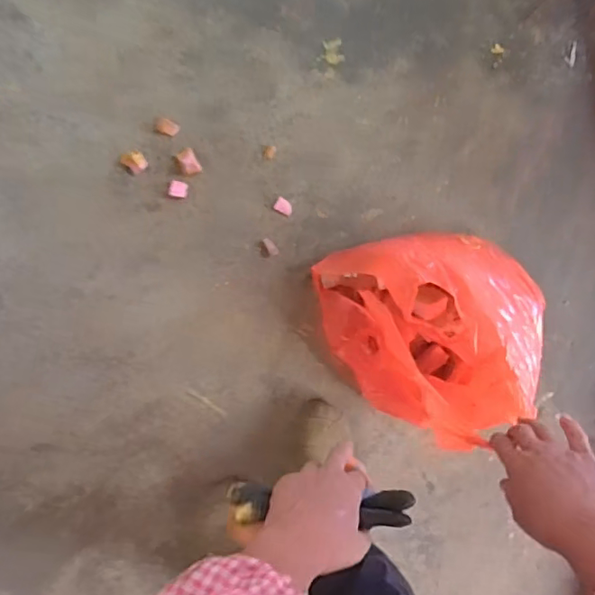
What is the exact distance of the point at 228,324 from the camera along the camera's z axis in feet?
2.818

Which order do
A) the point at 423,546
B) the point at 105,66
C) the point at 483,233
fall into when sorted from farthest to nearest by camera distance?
the point at 423,546, the point at 483,233, the point at 105,66

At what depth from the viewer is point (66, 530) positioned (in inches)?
35.04

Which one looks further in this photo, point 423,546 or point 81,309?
point 423,546

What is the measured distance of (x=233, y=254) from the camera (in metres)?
0.840

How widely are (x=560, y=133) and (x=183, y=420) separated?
0.756m

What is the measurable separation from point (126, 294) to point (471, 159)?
57.6 cm

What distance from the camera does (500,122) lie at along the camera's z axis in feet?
2.711

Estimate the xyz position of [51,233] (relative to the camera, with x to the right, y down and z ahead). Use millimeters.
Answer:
(-366, -96, 794)

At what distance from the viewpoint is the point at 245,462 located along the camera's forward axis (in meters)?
0.909

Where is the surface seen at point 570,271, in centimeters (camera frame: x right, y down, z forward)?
(45.5, -4.3, 89.1)

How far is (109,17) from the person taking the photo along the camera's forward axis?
2.488ft

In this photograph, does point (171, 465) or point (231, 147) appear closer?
point (231, 147)

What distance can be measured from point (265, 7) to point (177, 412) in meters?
0.634

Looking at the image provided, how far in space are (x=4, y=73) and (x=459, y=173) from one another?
0.678 metres

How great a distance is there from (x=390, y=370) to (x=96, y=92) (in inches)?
22.77

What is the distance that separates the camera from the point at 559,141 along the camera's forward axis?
83.7 centimetres

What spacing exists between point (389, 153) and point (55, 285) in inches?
21.58

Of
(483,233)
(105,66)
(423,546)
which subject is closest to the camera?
(105,66)

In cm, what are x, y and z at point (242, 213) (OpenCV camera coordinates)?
(-8.5, -13.1, 82.6)

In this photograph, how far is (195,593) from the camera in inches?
14.31

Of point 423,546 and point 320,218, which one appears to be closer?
point 320,218

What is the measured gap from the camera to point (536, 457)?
1.622 feet
